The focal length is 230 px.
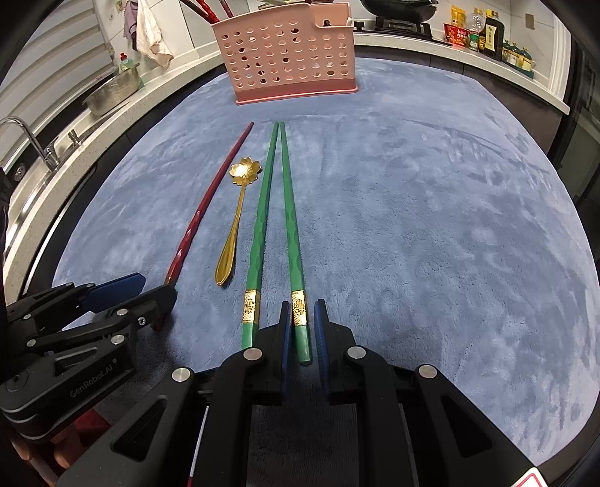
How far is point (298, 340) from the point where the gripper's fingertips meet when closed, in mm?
18

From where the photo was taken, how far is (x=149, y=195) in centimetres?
21.3

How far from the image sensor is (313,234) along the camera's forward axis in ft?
0.494

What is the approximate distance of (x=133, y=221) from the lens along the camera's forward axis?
196mm

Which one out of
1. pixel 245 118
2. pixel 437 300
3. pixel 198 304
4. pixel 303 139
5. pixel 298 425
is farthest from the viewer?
pixel 245 118

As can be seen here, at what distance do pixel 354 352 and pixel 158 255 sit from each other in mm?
167

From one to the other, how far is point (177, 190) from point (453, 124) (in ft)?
1.055

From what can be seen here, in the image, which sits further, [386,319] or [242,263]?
[242,263]

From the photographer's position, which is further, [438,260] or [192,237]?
[192,237]

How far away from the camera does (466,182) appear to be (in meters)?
0.155

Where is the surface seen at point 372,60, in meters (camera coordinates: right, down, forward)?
(0.160, -0.431, 0.372)

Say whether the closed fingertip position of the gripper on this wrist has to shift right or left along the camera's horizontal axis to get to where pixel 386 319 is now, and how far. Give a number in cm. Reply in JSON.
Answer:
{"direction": "right", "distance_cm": 4.4}

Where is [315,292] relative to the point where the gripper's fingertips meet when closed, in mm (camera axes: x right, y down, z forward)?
(6, -14, 1)

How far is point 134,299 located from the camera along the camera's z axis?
0.109 m

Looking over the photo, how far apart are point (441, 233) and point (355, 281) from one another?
0.228 ft

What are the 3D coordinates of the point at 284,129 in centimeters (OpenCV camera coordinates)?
(-1.9, -13.3, 22.8)

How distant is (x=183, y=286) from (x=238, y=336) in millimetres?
58

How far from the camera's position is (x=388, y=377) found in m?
0.063

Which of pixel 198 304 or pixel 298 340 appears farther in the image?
pixel 198 304

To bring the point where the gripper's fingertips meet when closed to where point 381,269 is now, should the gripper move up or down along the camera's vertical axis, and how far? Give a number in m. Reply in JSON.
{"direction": "up", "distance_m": 0.026}

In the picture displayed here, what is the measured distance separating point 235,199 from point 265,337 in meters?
0.127

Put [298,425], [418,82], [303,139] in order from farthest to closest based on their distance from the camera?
[418,82]
[303,139]
[298,425]

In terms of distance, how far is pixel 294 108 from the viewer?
0.844 feet

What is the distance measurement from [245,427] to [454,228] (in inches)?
6.35

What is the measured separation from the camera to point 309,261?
0.141 metres

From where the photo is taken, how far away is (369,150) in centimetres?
19.0

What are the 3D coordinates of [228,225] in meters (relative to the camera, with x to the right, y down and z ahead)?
(-0.055, -0.020, 0.168)
